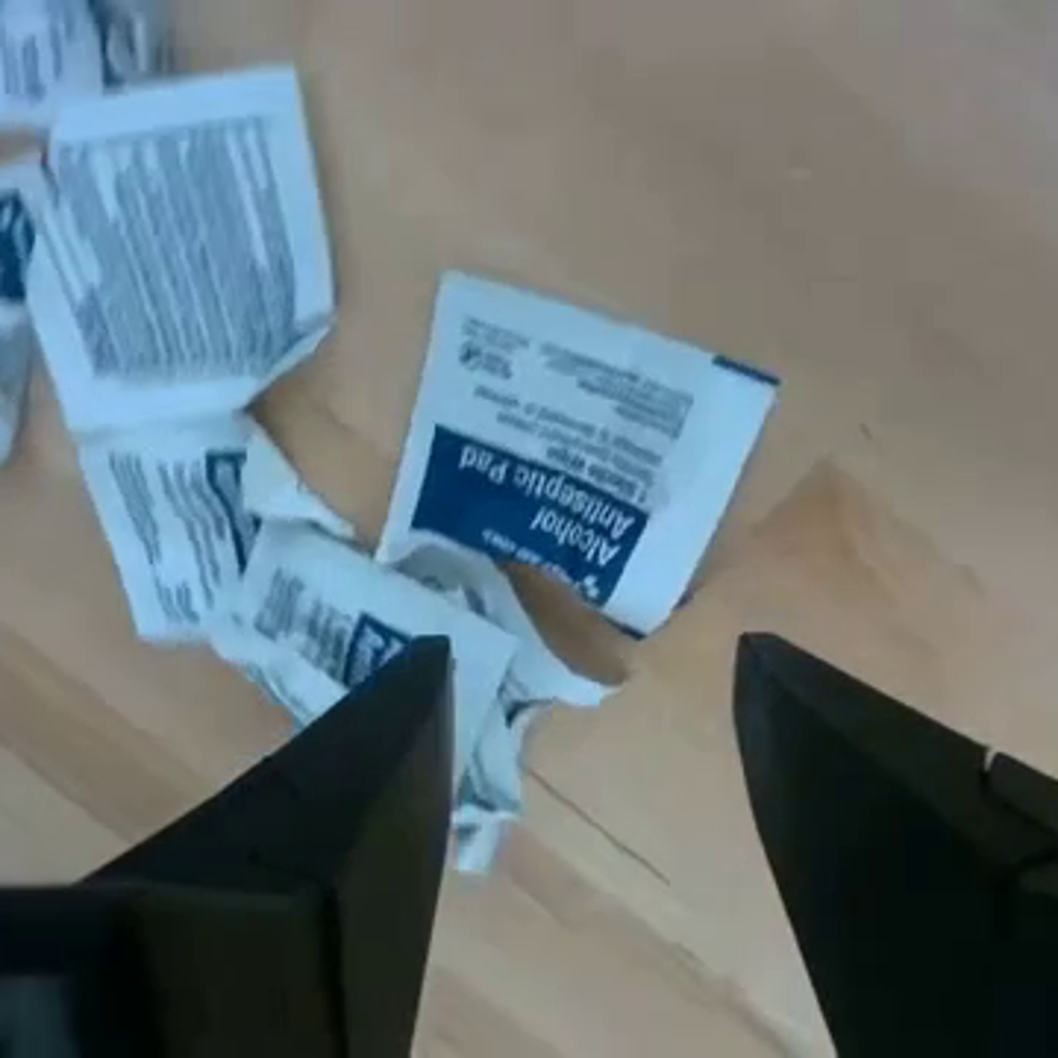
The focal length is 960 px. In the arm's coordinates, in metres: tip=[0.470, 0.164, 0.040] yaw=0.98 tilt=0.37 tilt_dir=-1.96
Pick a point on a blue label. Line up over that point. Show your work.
Blue label: at (574, 486)
Going straight down, the gripper lands at: (686, 547)
Error right in the image: about -0.018 m
Error up in the image: about 0.007 m
Image right, in the arm's axes = (cos(yaw), sin(yaw)) = (cos(0.98), sin(0.98)) = (0.557, 0.830)
Image up, in the arm's axes = (-sin(yaw), cos(yaw)) = (-0.830, 0.557)
Move = error right * image right + error up * image up = -0.018 * (0.557, 0.830) + 0.007 * (-0.830, 0.557) = (-0.016, -0.011) m
Target = tip + move = (0.470, 0.164) + (-0.016, -0.011) = (0.454, 0.153) m
Distance to move = sqrt((-0.016)^2 + (-0.011)^2) = 0.019 m
Lined up already (within 0.02 m)? 0.019 < 0.02, so yes
